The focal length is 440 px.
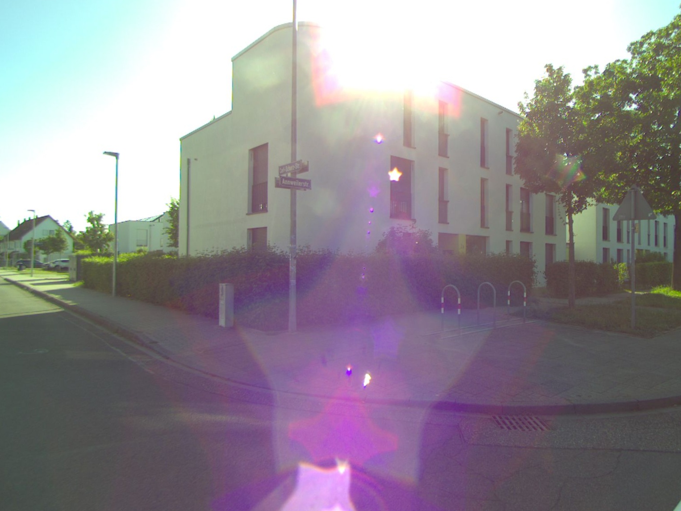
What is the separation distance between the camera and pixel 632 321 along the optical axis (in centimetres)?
932

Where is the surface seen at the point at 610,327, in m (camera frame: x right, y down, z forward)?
(5.69, 1.46, 9.07)

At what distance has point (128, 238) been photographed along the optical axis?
64.3 metres

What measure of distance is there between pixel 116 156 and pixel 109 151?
0.31 meters

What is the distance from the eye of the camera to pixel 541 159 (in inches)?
460

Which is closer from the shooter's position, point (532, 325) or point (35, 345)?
point (35, 345)

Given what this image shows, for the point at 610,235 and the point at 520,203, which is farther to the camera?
the point at 610,235

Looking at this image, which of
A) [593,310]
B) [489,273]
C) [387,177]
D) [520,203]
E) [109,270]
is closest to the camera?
[593,310]

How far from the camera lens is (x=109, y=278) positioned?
1912 cm

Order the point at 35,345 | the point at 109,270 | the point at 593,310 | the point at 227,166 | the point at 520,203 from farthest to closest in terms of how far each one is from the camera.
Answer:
the point at 520,203 → the point at 109,270 → the point at 227,166 → the point at 593,310 → the point at 35,345

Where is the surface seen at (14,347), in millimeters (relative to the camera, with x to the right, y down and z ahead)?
(-5486, 1489, 7784)

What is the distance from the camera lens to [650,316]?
10585mm

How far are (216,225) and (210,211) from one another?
942 millimetres

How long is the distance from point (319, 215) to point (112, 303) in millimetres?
6989

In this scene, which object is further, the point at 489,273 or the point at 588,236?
the point at 588,236

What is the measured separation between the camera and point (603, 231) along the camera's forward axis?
30.7 meters

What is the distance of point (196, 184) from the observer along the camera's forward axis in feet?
66.5

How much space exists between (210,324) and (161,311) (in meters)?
3.15

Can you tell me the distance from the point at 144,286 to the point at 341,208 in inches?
285

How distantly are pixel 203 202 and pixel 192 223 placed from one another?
1.44 metres

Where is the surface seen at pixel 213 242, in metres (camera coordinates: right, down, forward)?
(-5.29, -0.54, 18.82)

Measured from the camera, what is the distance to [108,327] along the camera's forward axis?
409 inches

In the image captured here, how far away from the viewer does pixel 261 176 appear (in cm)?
1629
